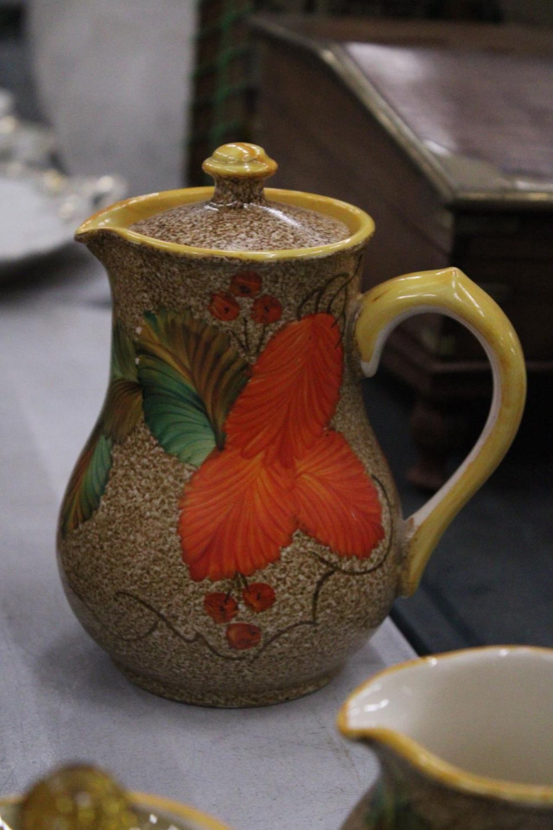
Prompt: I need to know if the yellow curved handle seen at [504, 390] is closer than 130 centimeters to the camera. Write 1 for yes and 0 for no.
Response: 1

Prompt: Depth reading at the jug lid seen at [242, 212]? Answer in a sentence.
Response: Measured from the camera, the jug lid seen at [242, 212] is 59.3 centimeters away.

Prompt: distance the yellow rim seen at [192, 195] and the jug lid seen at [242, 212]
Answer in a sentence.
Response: The vector from the yellow rim seen at [192, 195] to the jug lid seen at [242, 212] has a length of 4.8 centimeters.

